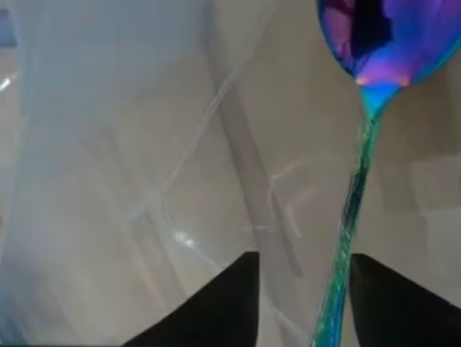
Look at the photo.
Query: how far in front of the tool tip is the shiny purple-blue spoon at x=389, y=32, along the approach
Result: about 0.2 in
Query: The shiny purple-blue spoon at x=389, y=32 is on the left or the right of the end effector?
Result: right
